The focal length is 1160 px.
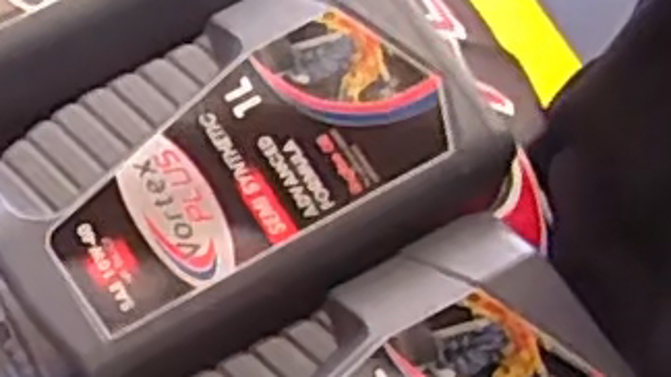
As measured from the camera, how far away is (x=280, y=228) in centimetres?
42.6

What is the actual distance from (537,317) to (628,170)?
66 millimetres

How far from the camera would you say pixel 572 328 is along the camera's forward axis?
0.414 metres

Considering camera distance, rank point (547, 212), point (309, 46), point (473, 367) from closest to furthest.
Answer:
point (473, 367), point (309, 46), point (547, 212)

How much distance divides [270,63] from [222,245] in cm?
7.7

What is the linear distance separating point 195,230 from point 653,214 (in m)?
0.160

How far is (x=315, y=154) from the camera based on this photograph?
43.8 centimetres

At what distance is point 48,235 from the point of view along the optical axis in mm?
419

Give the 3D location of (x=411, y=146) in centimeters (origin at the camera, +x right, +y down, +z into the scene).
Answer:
(2.7, -1.6, 44.3)

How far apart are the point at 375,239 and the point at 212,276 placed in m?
0.063

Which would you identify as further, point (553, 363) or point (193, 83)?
point (193, 83)

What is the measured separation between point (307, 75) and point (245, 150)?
39 millimetres

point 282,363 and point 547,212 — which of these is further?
point 547,212

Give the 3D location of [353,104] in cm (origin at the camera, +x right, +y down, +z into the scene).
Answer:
(0.6, -3.2, 44.7)

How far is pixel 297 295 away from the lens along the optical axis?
1.419 ft

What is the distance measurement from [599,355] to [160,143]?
0.567 ft

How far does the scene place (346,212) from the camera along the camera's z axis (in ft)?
1.409

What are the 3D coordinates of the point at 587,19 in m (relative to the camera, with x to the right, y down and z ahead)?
(0.381, -0.259, 1.895)

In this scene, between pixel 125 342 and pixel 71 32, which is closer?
pixel 125 342

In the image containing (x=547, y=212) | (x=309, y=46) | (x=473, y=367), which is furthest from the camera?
(x=547, y=212)

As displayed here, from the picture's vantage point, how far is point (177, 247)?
0.422 metres

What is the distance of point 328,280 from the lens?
1.425 feet

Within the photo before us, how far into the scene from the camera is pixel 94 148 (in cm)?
45.3
